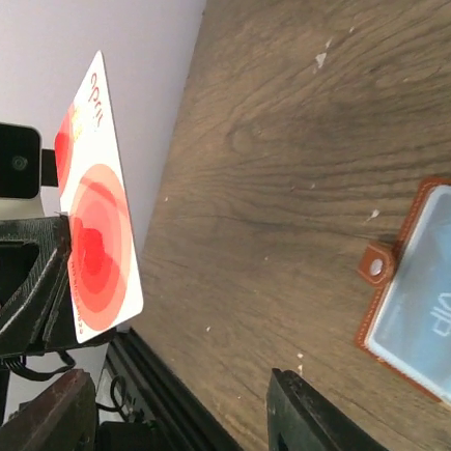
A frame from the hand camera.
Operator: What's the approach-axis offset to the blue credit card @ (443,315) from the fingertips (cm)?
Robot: 8.8 cm
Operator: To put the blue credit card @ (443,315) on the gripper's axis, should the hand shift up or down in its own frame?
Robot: down
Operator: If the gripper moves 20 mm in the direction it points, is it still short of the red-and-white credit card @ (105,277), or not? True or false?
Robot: true
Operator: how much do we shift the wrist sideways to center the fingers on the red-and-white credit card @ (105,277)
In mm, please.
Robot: left: 23 mm
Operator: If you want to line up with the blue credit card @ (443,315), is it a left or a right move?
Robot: right
